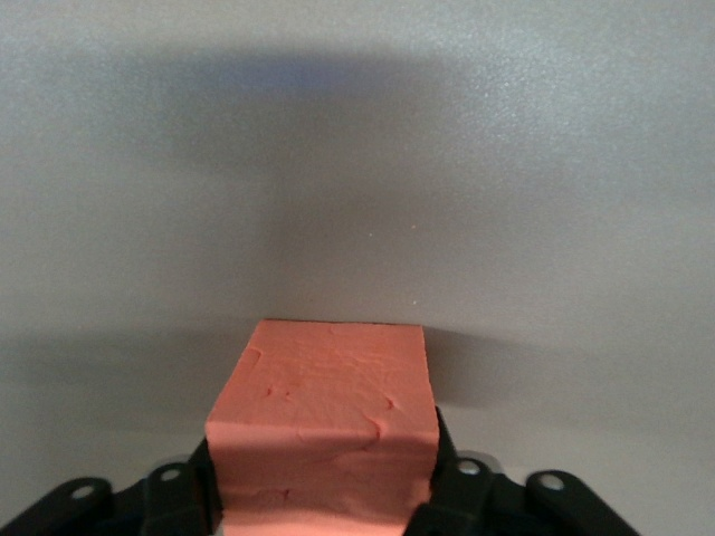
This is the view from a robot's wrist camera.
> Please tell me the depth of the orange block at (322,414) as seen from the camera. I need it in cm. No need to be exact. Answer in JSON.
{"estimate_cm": 12}
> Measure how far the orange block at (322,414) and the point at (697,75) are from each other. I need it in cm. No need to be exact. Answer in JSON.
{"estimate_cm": 14}
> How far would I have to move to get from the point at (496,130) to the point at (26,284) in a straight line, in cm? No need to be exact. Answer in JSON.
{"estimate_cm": 18}
